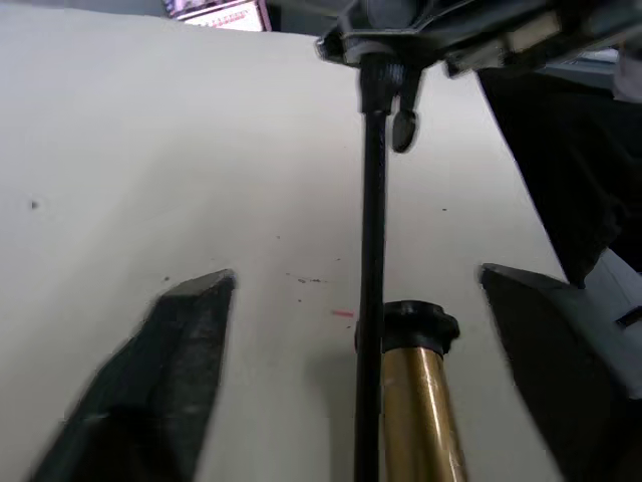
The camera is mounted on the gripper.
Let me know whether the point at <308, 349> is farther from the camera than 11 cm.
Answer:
yep
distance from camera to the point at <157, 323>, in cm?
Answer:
6.9
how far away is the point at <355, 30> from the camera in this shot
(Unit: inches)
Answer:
4.1
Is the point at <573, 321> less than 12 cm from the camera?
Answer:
yep
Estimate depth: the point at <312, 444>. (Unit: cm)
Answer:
14.1
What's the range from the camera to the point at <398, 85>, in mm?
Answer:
106
